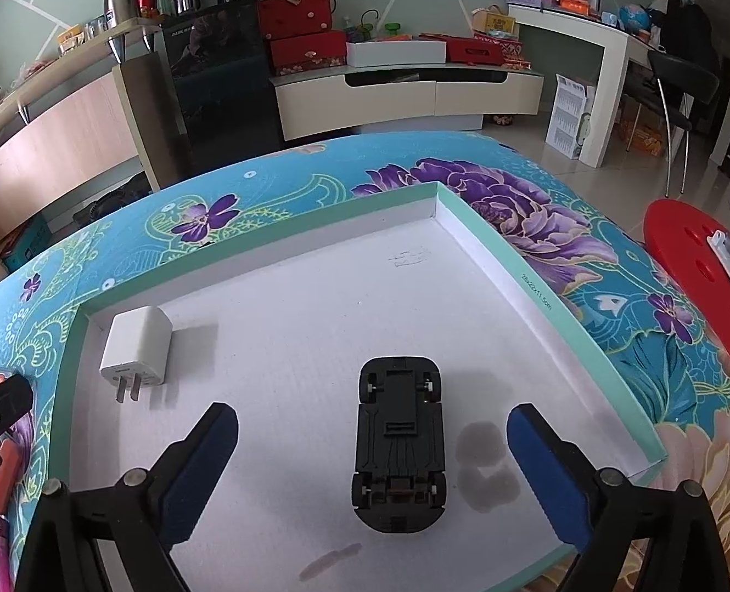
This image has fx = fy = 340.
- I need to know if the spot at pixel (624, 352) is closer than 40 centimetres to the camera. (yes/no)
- yes
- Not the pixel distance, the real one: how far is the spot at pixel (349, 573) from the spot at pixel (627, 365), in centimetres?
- 18.4 centimetres or so.
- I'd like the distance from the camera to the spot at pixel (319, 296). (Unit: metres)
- Maybe 0.207 metres.
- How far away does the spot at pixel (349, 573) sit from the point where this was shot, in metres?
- The depth is 0.104 metres.
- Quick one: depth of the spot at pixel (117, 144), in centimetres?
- Around 98.2 centimetres.
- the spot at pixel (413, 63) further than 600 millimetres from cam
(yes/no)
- yes
